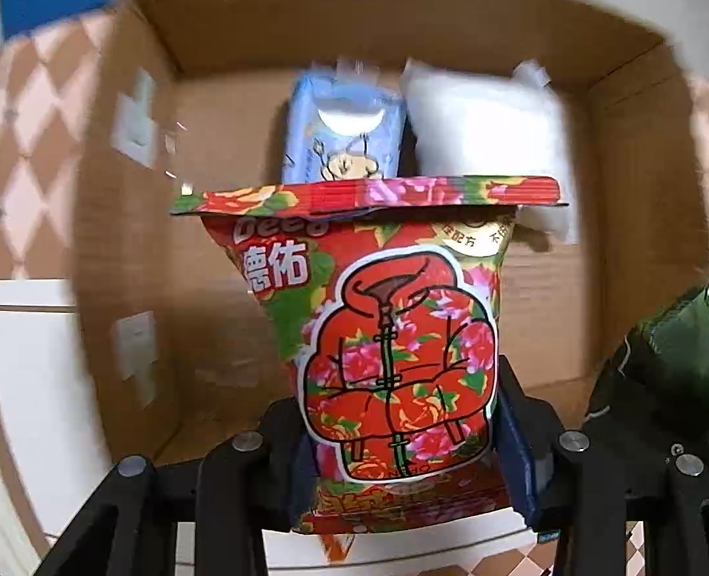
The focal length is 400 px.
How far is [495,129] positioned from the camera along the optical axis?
0.202 meters

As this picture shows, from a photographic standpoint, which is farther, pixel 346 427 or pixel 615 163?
pixel 615 163

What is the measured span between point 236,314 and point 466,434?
18.5 cm

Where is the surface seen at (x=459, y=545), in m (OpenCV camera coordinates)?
(0.082, 0.224, 0.287)

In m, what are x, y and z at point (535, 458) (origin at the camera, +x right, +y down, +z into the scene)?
(0.035, 0.035, 0.069)

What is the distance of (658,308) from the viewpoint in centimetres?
21.2

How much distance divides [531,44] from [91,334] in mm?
287

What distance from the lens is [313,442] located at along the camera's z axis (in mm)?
90

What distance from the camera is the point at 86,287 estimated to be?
142mm

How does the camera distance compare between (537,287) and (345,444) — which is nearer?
(345,444)

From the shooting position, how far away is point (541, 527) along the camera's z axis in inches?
2.46

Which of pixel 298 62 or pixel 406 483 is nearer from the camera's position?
pixel 406 483

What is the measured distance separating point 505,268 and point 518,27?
161mm

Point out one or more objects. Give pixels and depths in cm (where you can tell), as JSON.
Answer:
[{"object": "open cardboard box", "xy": [634, 181], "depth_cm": 22.3}, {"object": "green pack", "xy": [700, 345]}, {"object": "red floral soft pack", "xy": [392, 338], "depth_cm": 8.5}]

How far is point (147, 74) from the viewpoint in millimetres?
176

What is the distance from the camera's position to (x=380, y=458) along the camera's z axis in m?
0.091

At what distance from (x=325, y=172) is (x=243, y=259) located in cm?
14.1

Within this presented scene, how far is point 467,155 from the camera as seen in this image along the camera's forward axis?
0.665ft
